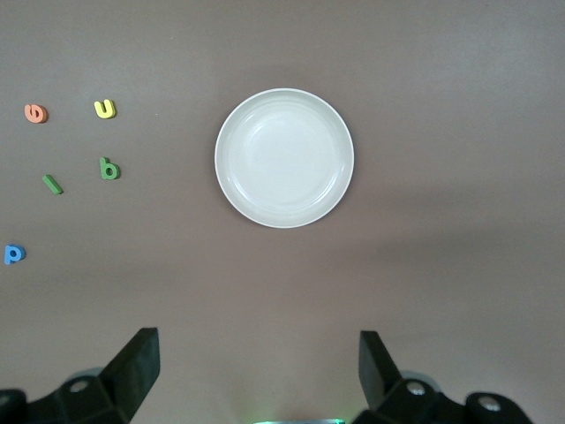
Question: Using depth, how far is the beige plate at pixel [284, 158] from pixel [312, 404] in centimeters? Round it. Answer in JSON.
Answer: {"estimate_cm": 45}

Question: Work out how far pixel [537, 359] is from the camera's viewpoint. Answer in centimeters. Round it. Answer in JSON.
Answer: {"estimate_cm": 60}

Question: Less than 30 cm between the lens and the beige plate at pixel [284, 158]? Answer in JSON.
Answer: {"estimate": false}

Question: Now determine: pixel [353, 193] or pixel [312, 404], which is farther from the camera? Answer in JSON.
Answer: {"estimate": "pixel [312, 404]"}

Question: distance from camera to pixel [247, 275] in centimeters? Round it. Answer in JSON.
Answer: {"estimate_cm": 56}

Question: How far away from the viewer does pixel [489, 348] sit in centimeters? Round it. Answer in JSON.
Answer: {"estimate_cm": 59}

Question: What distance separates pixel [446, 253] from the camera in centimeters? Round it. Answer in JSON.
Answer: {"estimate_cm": 55}

